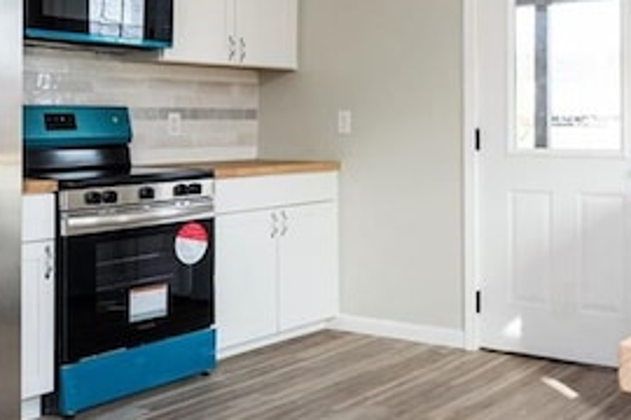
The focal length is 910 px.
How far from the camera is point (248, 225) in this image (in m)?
4.27

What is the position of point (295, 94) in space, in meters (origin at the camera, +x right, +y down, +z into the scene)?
(-0.10, -0.63, 4.92)

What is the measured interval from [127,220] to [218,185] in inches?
20.9

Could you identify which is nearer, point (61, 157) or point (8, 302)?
point (8, 302)

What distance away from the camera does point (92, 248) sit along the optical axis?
355 centimetres

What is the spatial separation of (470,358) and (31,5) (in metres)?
2.38

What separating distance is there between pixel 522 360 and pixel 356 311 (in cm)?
98

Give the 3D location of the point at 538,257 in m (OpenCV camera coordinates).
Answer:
(1.01, 0.22, 4.06)

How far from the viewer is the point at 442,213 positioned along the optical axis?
4.38m

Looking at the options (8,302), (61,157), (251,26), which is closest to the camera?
(8,302)

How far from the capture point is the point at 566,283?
156 inches

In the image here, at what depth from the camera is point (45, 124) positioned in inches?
150

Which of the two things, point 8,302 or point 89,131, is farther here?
point 89,131

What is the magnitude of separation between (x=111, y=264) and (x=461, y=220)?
5.30ft

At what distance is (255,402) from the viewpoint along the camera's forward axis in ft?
12.0

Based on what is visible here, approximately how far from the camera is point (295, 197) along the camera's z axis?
4507mm

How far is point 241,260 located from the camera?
4255mm

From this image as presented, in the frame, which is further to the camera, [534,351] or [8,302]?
[534,351]

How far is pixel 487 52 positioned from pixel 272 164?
119 cm

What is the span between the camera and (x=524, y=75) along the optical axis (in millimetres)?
4058

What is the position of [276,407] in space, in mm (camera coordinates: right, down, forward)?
(-133, 736, 3603)

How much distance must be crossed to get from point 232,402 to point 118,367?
450mm

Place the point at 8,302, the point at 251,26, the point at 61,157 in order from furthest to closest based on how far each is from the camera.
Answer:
the point at 251,26 → the point at 61,157 → the point at 8,302
